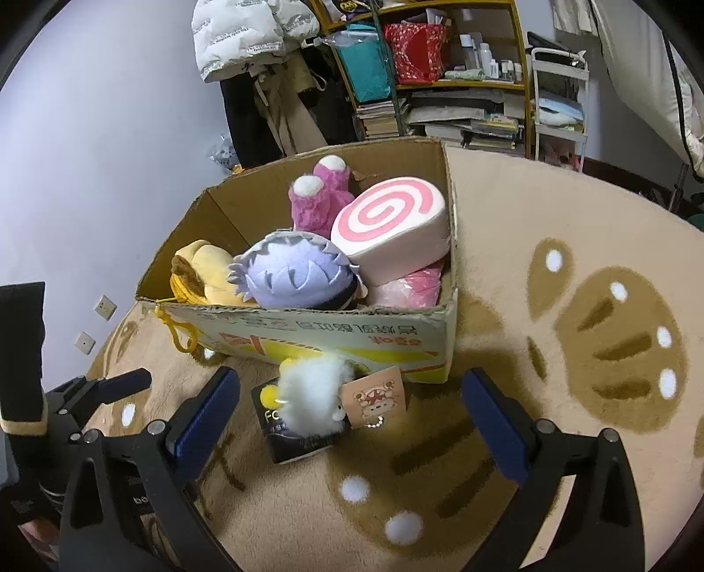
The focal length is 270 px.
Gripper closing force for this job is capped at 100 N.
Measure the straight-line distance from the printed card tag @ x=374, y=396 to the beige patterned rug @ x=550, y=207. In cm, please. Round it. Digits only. 28
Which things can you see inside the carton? Soft toys, a roll-shaped cushion, a pink packet
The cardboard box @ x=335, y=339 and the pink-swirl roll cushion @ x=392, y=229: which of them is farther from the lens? pink-swirl roll cushion
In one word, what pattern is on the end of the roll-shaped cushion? Spiral
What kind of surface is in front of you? A fuzzy beige and brown covering
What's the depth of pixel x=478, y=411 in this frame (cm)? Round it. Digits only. 9
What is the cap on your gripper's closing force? 100 N
